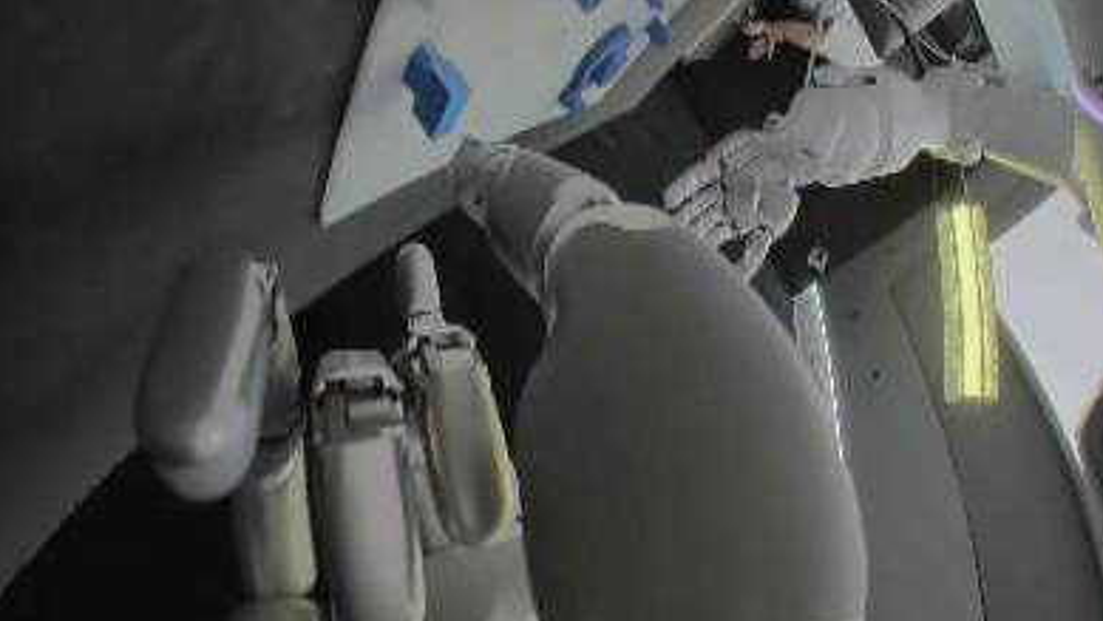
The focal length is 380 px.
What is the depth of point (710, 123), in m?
2.425
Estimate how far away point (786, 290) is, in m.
2.658
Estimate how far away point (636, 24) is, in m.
0.306
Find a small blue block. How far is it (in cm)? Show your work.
Location: (435, 86)
Opposite edges: (413, 100), (464, 75)
Apparent span = sqrt((464 - 413)^2 + (100 - 75)^2) = 57 px
Physical span: about 2.1 cm
Depth = focal length * physical span / apparent span = 380 * 2.1 / 57 = 14.0 cm
